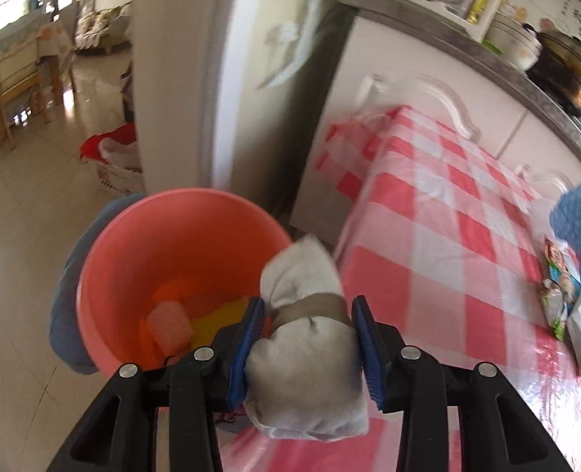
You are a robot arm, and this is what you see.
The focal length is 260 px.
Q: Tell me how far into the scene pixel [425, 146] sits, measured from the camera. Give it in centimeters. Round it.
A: 34 centimeters
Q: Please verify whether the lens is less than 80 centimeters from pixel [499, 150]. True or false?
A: true
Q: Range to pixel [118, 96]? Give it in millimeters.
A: 1316 millimeters
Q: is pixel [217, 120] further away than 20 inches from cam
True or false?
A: false
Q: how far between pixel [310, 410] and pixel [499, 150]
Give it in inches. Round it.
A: 24 inches
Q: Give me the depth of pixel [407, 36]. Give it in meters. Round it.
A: 0.36 meters
